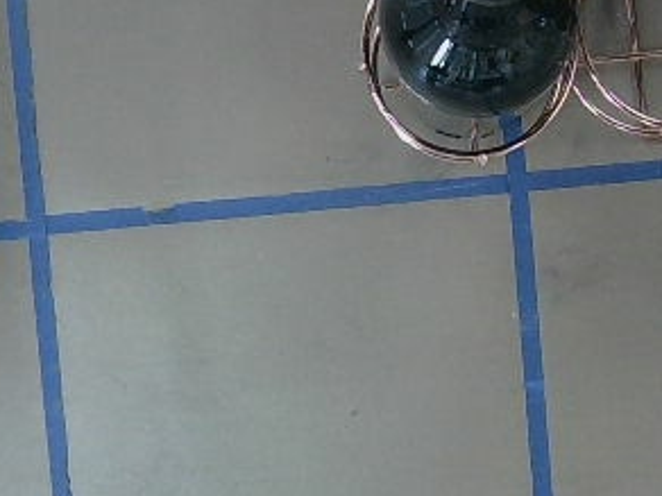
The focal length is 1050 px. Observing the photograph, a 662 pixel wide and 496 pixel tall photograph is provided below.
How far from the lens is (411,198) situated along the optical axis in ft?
1.717

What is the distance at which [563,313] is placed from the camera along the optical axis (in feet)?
1.699

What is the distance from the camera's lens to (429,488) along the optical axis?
531 mm

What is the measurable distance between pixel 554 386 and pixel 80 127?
0.271 m

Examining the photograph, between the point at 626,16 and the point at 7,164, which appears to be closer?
the point at 626,16

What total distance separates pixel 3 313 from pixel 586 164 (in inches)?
11.90

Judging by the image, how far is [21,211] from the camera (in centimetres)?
54.6

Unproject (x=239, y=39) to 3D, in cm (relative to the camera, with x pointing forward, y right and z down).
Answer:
(52.8, -4.5, -10.4)

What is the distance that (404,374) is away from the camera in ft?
1.734

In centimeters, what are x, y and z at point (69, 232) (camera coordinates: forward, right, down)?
(54.4, -13.0, -0.8)

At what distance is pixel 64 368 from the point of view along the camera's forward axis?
0.548m

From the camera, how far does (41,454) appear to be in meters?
0.552

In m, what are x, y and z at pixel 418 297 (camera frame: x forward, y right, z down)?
(0.526, 0.044, 0.025)

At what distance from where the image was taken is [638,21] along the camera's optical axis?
506mm

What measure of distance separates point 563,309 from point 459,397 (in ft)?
0.226

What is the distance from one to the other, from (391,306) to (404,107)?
100mm

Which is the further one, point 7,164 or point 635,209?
point 7,164

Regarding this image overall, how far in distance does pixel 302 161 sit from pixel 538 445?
0.609 feet

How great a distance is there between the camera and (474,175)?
1.704 feet

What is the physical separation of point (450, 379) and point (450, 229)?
0.075 metres

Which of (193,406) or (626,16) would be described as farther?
(193,406)
